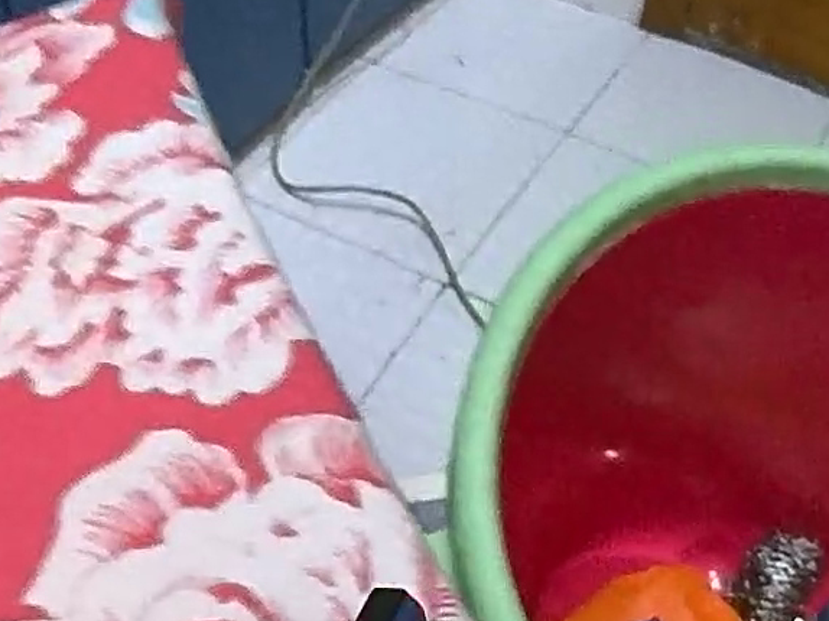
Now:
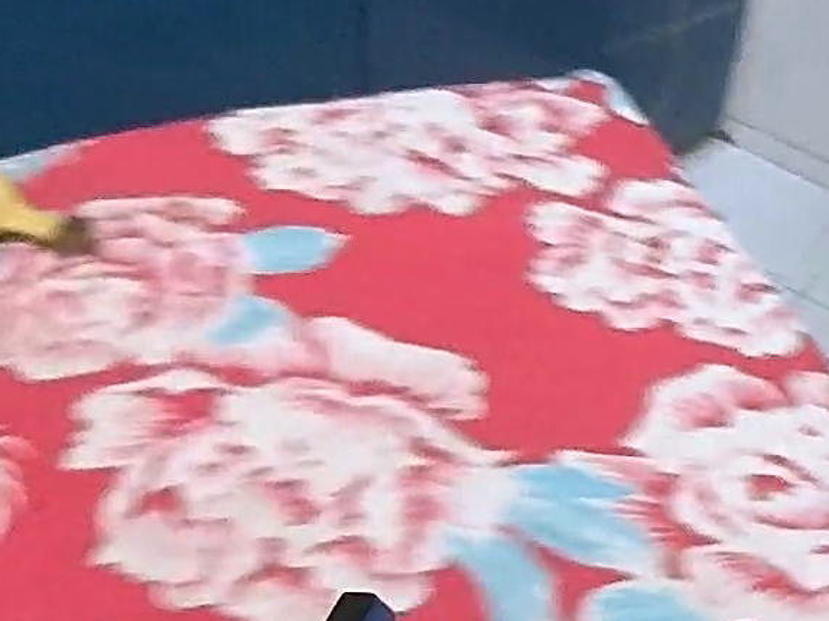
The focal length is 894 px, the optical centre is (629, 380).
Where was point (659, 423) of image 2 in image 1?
[72, 556]
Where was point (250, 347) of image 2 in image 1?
out of view
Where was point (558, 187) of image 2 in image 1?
[18, 172]
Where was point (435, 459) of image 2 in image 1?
out of view
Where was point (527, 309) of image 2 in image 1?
out of view
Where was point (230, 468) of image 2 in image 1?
out of view
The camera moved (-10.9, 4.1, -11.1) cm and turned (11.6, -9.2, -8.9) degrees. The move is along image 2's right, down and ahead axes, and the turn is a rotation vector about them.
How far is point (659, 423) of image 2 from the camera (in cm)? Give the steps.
Match in image 1: (72, 556)
Lens distortion: too large to triangulate
Depth by eye ≈ 28.1 cm
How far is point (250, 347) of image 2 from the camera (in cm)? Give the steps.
Match in image 1: out of view, so can't triangulate
Depth by eye ≈ 28.0 cm
